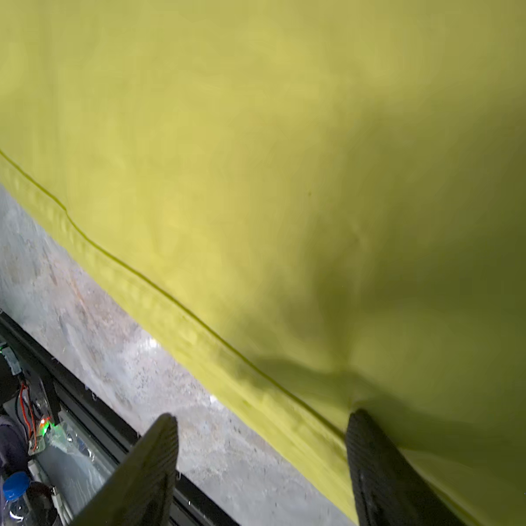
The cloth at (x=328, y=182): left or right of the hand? Confirmed: right.
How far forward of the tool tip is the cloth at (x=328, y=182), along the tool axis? Around 16 millimetres to go.
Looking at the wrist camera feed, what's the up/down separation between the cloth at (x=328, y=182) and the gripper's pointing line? Target offset 70 millimetres up.
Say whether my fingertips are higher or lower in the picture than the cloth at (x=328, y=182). The fingertips are lower in the picture.
